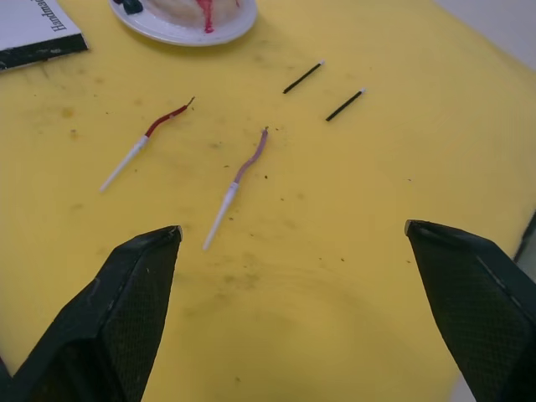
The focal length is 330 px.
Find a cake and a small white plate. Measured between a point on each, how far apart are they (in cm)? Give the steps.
Cake: pixel (205, 14), depth ≈ 23.8 cm
Small white plate: pixel (144, 23), depth ≈ 24.3 cm
Gap across the image ≈ 4.8 cm
Depth gap = 24.3 − 23.8 = 0.5 cm
Distance = √(gap across the image² + depth gap²) = √(4.8² + 0.5²) = 4.8 cm
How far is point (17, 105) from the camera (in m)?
0.209
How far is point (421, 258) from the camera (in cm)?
9.6
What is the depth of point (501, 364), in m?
0.064
